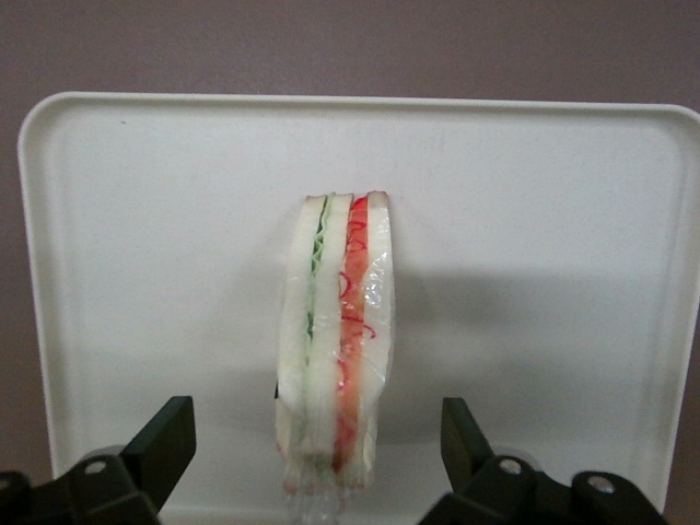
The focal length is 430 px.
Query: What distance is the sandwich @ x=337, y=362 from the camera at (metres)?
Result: about 0.168 metres
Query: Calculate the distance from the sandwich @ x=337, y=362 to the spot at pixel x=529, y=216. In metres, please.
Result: about 0.144 metres
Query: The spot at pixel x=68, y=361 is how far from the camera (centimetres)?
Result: about 26.1 centimetres
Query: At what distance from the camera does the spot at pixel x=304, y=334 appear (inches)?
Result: about 6.8 inches
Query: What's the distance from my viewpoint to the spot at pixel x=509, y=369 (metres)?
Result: about 0.255 metres
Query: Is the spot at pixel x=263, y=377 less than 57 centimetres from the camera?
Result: yes
